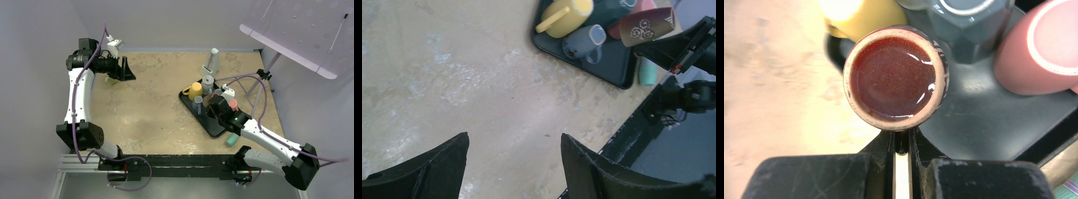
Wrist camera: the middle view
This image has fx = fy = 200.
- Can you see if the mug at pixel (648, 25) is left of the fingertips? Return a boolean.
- false
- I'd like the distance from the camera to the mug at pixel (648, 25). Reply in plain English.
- Measured from the camera, the mug at pixel (648, 25) is 37.5 centimeters away.
